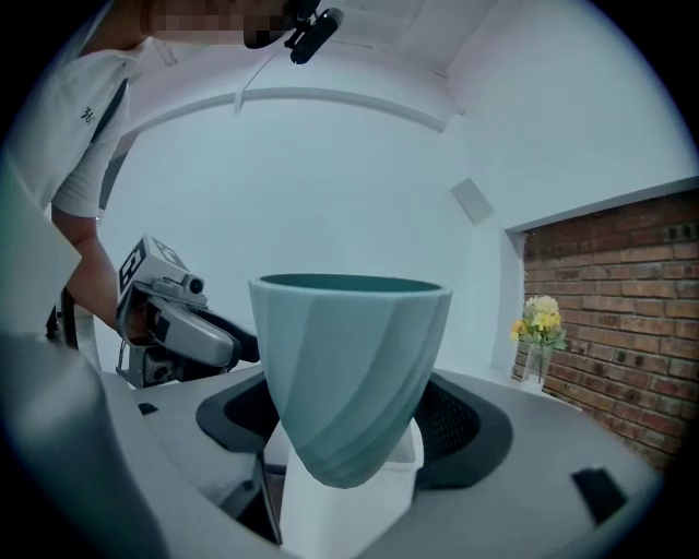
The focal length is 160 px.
How far away from the viewer does the cup at (350, 371) sit? Answer in a sentence.
Seen from the camera, the cup at (350, 371) lies at a depth of 5.3 cm.
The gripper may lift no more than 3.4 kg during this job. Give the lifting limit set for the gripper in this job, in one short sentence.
The gripper's lifting limit is 3.4 kg.
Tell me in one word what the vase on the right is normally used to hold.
Flowers
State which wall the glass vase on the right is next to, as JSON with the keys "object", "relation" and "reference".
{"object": "glass vase", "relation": "next to", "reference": "brick wall"}
depth from camera for the surface at (346, 346)
Answer in a sentence.
The surface at (346, 346) is at a depth of 5.1 cm.
Compute the depth of the surface at (230, 382) in camera coordinates. Answer in a sentence.
Measured from the camera, the surface at (230, 382) is 6.4 cm away.
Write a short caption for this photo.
Teal ridged pot in a white room
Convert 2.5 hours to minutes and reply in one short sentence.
2.5 hours is 150 minutes.
